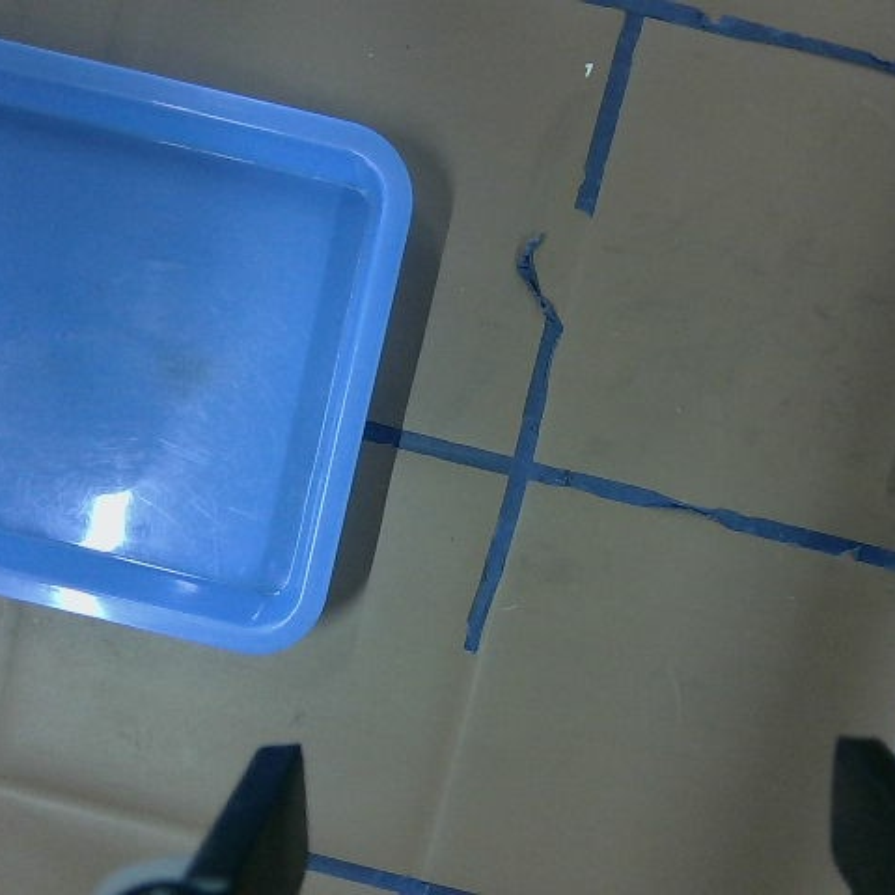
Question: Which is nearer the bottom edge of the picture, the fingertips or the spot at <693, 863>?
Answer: The spot at <693, 863> is nearer the bottom of the picture than the fingertips.

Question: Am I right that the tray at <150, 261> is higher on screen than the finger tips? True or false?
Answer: True.

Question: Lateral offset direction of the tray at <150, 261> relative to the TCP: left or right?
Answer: I'd say left.

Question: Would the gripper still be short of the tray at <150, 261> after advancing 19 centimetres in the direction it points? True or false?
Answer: True

